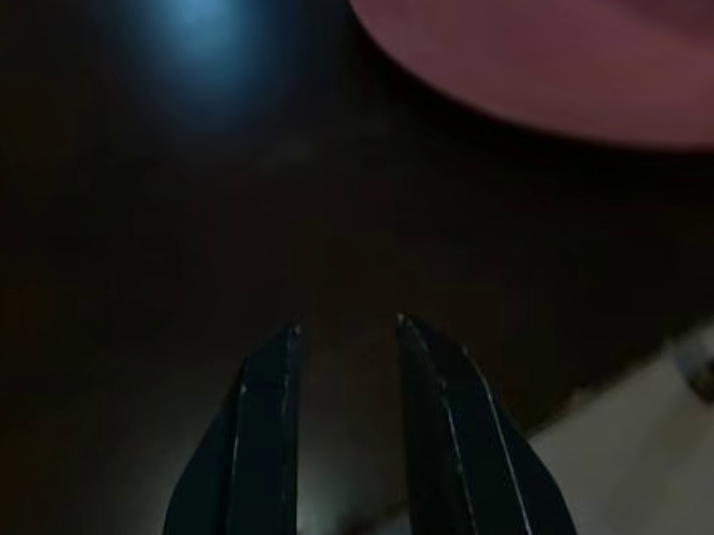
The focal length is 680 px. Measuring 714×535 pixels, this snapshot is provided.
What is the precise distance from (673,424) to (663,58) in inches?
29.32

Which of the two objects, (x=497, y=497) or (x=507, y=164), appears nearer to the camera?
(x=497, y=497)

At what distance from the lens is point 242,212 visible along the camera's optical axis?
0.743 ft

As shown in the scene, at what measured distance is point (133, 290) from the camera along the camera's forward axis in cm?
20.9

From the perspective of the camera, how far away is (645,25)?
0.890ft

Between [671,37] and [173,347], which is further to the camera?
[671,37]

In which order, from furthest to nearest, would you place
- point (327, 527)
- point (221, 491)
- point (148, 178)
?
1. point (148, 178)
2. point (327, 527)
3. point (221, 491)

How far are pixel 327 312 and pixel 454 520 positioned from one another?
0.447ft

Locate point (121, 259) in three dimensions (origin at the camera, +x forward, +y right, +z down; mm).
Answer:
(216, -78, -3)

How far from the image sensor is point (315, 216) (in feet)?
0.740

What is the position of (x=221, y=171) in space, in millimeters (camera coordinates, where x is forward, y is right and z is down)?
(237, -49, -34)

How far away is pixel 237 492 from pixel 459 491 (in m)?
0.024

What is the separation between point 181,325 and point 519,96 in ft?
0.450

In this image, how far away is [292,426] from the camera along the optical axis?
8.1 cm

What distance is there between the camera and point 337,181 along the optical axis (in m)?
0.234

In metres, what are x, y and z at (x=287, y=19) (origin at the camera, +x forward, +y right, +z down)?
(0.282, -0.030, -0.105)

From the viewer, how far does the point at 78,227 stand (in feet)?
0.731

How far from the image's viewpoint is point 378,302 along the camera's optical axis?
20.9cm

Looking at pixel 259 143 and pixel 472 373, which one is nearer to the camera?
pixel 472 373

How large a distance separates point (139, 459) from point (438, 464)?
0.125 meters

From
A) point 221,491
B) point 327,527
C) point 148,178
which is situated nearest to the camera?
point 221,491

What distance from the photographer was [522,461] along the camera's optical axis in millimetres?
78

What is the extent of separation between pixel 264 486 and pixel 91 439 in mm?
131
